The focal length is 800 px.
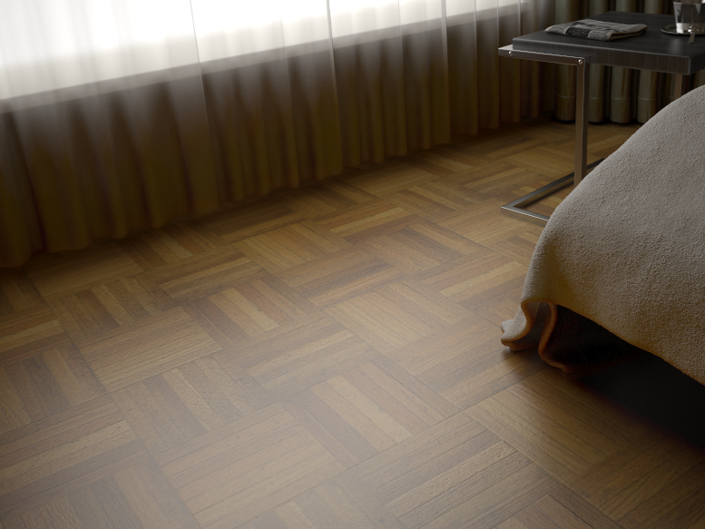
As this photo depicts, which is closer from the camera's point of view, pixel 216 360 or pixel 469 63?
pixel 216 360

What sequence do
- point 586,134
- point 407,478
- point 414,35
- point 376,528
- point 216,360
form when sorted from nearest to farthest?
point 376,528
point 407,478
point 216,360
point 586,134
point 414,35

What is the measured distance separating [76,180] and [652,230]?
1.56m

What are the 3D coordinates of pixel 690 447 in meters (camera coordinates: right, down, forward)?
(0.58, 0.32, 1.38)

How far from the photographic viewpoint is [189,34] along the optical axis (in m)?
2.26

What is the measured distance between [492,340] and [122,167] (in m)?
1.21

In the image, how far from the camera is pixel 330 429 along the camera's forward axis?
1.52 m

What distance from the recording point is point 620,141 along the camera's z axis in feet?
9.49

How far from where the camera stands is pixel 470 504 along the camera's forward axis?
51.8 inches

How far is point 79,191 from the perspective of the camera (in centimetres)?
225

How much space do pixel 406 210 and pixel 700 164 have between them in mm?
1165

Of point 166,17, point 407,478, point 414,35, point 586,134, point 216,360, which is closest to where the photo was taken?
point 407,478

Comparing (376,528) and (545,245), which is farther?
(545,245)

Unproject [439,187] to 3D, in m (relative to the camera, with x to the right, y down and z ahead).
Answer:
(0.29, -0.25, 2.62)

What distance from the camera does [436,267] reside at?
209cm

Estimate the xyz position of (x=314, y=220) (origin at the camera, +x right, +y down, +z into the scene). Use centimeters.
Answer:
(-12, -14, 245)

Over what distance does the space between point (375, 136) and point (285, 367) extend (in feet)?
4.02

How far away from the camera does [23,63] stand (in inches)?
81.6

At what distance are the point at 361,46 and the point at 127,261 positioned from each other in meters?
1.03

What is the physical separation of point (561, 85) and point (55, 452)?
90.9 inches

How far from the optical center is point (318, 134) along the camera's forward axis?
2.59 metres

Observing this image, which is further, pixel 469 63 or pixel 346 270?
pixel 469 63

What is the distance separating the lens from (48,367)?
1.82 meters
